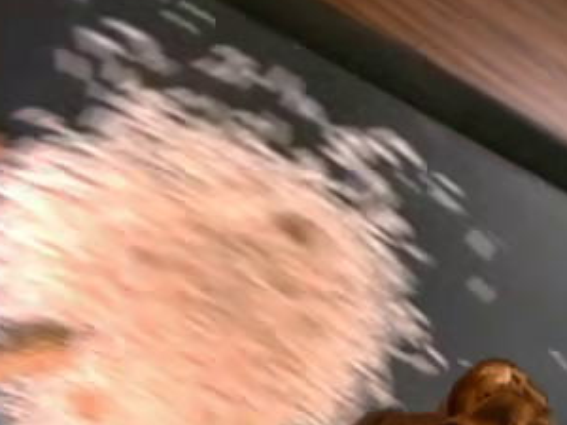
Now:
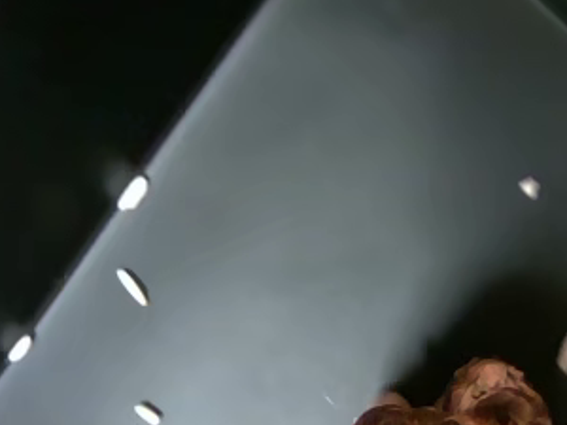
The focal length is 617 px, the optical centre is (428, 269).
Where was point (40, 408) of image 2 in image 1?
out of view
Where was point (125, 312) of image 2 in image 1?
out of view
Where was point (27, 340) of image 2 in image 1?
out of view
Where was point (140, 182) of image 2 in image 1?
out of view
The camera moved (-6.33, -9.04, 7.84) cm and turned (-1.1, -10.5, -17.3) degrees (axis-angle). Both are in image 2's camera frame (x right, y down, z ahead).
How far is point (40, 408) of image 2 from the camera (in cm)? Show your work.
Match in image 1: out of view, so can't triangulate
Depth ~ 12.0 cm
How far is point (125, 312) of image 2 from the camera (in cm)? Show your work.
Match in image 1: out of view, so can't triangulate
Depth ~ 11.1 cm
